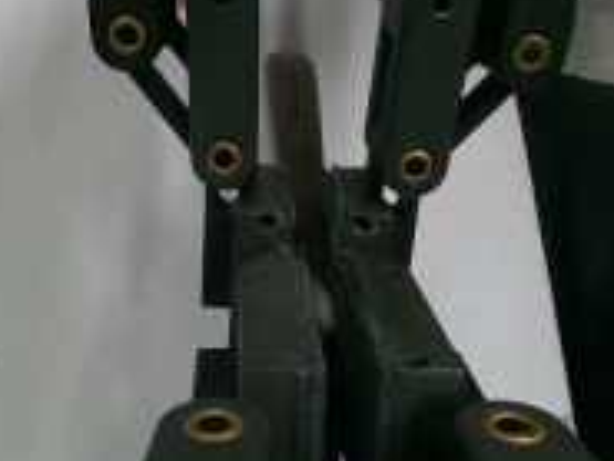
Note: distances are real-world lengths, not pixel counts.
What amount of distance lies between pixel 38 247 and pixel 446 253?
9.8cm

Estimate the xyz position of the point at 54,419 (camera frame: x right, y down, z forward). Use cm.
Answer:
(-5.3, 4.0, 14.5)

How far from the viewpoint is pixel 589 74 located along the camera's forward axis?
3.541 ft

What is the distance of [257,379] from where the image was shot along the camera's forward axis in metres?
0.073

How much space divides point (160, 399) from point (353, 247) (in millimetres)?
69

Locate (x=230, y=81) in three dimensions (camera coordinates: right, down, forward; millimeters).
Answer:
(-10, -19, 92)

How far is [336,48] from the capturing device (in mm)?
212

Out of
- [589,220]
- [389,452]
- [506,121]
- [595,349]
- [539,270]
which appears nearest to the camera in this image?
[389,452]

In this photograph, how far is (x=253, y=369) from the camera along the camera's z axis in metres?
0.074

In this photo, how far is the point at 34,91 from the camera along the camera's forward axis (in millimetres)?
189

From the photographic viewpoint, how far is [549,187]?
0.304 meters

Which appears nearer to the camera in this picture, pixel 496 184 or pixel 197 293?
pixel 197 293

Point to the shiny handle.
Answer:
(293, 117)

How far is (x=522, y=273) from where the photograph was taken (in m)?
0.180

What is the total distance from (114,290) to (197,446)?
0.345 ft

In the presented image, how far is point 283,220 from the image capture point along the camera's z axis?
0.107 meters

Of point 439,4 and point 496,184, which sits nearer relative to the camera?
point 439,4

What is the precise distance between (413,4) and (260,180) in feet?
0.116
